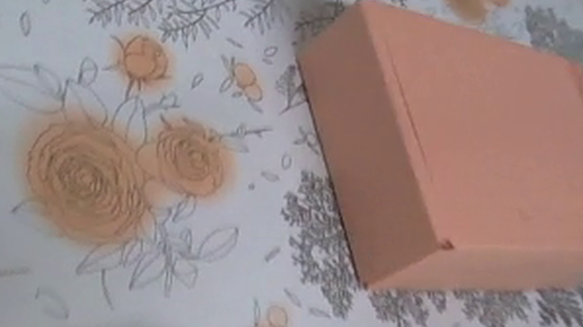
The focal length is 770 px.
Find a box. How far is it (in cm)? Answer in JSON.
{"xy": [478, 179], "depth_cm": 28.5}
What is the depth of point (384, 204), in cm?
27.8
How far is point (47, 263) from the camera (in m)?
0.218
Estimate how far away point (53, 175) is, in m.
0.229
